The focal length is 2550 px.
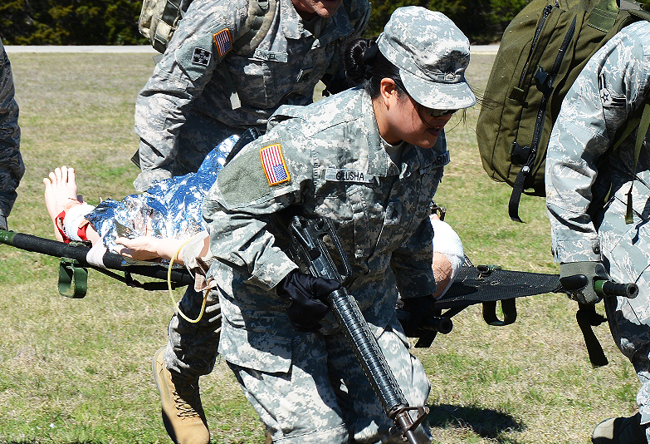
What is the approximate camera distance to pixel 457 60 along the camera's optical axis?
7.92m

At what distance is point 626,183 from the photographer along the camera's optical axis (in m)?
9.76

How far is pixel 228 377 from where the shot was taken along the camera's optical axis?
15167 millimetres

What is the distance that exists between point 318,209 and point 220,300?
1.90 feet

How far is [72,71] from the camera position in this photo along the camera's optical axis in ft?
174

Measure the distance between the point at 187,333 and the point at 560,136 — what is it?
2903 millimetres

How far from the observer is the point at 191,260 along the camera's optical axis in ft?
30.4

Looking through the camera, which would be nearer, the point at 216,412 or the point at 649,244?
the point at 649,244

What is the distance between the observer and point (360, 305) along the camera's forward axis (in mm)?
8905

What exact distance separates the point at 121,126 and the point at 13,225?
43.0ft

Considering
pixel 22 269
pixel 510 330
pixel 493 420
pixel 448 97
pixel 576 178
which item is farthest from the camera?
pixel 22 269

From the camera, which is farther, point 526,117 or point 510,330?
point 510,330

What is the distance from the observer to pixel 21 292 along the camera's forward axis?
19215mm

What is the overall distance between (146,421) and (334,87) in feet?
8.45

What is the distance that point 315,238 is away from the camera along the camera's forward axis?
828 centimetres

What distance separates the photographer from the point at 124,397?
570 inches

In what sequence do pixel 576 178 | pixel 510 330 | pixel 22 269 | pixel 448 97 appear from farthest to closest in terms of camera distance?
1. pixel 22 269
2. pixel 510 330
3. pixel 576 178
4. pixel 448 97

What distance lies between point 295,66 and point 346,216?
309 centimetres

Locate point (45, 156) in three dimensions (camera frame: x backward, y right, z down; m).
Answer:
(-30.75, -3.37, -0.78)

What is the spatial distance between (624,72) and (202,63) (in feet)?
7.69

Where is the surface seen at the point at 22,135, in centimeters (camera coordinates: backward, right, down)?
(-3555, -420, -121)

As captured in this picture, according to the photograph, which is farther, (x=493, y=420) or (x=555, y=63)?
(x=493, y=420)

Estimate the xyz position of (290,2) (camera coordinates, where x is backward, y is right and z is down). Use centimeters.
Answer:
(-1121, -15, -97)
